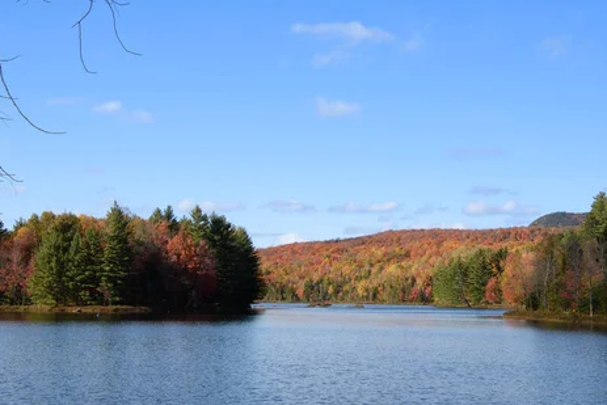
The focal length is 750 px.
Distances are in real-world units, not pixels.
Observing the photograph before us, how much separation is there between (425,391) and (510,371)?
11.3m

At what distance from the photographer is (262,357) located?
166 feet

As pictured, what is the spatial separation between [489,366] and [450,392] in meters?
12.9

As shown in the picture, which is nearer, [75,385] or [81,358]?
[75,385]

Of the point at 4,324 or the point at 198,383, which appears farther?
the point at 4,324

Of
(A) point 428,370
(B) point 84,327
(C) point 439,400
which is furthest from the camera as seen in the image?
(B) point 84,327

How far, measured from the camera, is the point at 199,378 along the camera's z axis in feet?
130

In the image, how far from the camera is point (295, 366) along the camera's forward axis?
4566 cm

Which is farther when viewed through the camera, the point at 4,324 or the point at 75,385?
the point at 4,324

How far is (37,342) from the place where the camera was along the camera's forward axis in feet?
187

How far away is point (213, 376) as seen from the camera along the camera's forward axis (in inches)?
1592

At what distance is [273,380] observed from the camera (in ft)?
128

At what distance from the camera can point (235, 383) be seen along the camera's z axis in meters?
38.1

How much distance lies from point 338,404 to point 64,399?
1170 centimetres

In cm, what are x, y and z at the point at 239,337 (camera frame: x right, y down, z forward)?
(-576, 1209, 6737)

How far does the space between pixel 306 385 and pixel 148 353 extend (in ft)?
58.8

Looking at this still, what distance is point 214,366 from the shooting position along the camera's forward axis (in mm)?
45099

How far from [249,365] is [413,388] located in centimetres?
1240

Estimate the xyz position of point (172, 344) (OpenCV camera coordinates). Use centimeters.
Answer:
(-1022, 1104, 5863)

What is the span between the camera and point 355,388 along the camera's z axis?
36.7 meters

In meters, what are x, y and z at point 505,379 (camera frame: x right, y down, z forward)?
(11.22, 9.83, 41.95)

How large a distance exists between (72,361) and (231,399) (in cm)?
1727

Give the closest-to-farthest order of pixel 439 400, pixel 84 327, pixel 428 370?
pixel 439 400, pixel 428 370, pixel 84 327
